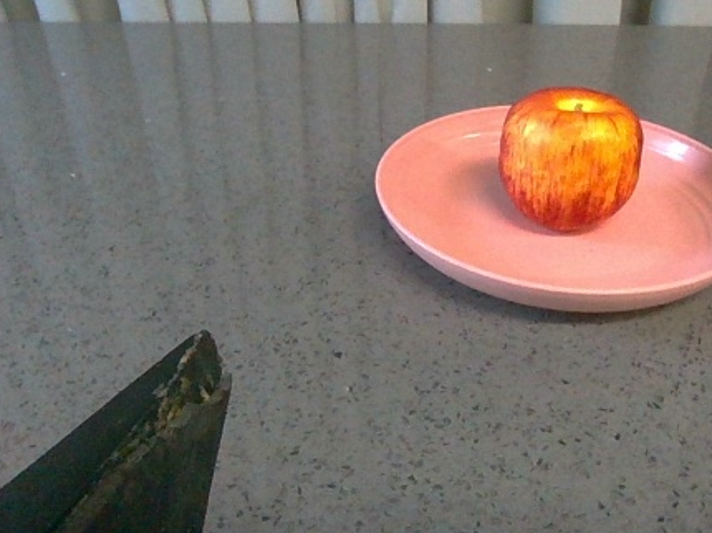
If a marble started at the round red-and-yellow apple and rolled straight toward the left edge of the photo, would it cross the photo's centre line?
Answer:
Yes.
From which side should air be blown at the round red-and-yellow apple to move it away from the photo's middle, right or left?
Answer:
Left.
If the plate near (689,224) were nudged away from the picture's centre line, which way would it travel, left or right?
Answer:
Right.
